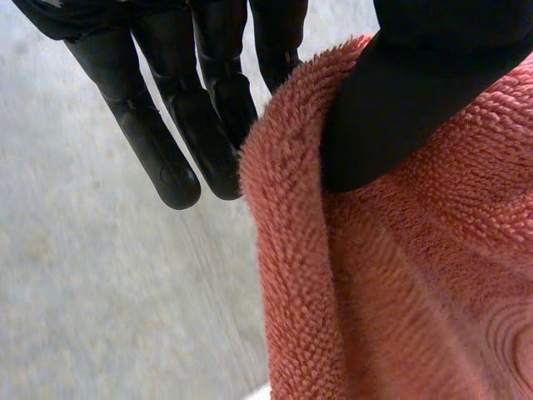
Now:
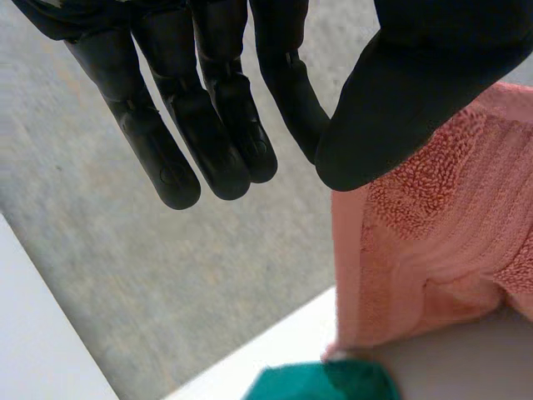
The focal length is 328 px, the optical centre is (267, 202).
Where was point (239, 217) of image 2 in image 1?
[108, 342]
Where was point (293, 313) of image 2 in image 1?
out of view
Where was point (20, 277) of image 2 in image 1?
out of view
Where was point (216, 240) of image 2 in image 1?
[72, 369]
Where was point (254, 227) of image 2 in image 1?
[124, 354]
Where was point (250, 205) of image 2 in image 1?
[125, 328]
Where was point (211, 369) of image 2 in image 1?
out of view
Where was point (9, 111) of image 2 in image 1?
out of view
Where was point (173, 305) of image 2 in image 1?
out of view
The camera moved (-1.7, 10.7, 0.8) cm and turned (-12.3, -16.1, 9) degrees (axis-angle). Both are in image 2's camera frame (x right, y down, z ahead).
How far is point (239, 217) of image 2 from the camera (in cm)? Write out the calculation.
Same point in image 1: (108, 342)
Lens distortion: small
With the camera's turn undone = (108, 342) rotated by (12.3, 16.1, -9) degrees = (232, 270)
Disparity in y = 270 - 217 = 53 px
Pixels from centre = 270 - 202 = 68 px
Depth = (focal length · move down - pixels from centre · move ahead) / disparity = (328 · 10.7 - 68 · 0.8) / 53 = (3509.6 - 54.4) / 53 = 3455.2 / 53 = 65.2 cm
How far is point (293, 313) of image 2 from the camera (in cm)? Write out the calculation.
Same point in image 1: out of view, so can't triangulate
Depth by eye ≈ 64.1 cm
